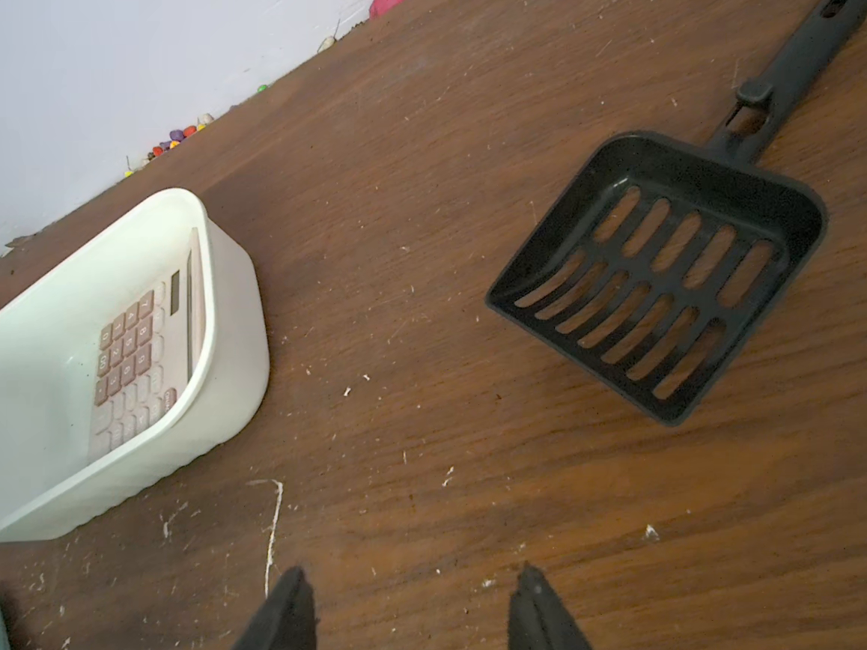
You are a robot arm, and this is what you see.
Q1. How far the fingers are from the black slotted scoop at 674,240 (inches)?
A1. 8.5 in

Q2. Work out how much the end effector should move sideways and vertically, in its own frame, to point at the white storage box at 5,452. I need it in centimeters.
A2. left 29.1 cm, down 15.7 cm

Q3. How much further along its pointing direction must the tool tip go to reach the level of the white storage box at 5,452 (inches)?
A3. 8.6 in

